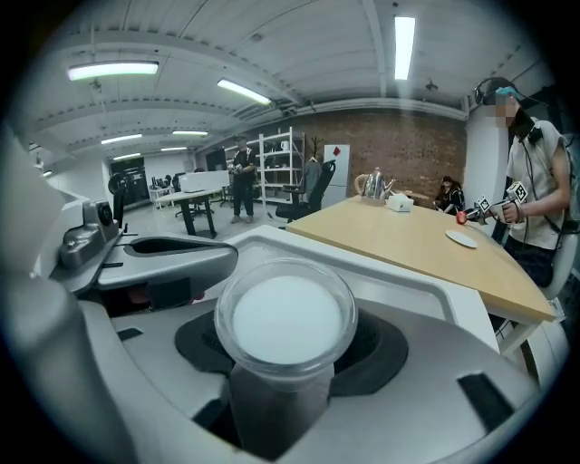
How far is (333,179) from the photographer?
265.2 centimetres

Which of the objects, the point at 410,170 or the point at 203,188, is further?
the point at 410,170

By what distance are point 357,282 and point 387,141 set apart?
133.80 inches

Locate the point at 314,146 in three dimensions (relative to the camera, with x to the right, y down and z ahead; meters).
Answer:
(0.552, -1.825, 2.732)

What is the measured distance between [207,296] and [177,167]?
7682 mm

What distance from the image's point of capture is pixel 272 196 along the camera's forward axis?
4262 mm

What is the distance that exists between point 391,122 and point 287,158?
2617 mm

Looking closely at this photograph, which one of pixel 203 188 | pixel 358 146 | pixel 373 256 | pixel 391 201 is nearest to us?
pixel 373 256

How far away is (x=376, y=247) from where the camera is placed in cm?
32.1

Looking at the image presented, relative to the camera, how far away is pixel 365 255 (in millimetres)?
304

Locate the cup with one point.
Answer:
[288, 320]

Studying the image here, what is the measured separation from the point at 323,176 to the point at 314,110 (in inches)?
90.34

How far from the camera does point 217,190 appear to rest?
5.594 ft

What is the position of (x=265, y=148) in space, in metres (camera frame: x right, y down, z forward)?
(-0.709, -2.327, 3.576)

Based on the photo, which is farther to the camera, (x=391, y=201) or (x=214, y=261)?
(x=391, y=201)

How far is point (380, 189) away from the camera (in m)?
0.752

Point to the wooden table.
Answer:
[489, 262]

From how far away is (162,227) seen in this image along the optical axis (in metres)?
2.446

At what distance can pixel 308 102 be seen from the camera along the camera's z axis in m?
2.733
